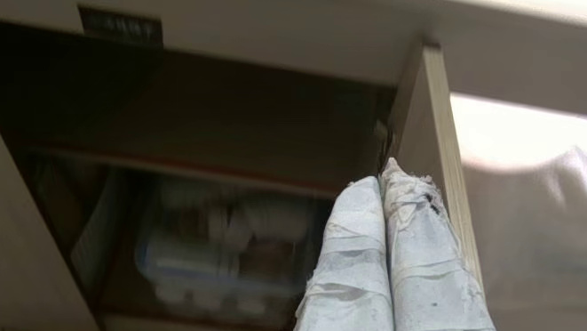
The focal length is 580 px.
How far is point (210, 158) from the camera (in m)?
0.847
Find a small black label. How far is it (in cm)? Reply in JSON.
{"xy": [115, 26], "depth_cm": 48.5}
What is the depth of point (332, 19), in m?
0.451
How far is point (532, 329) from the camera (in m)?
0.956
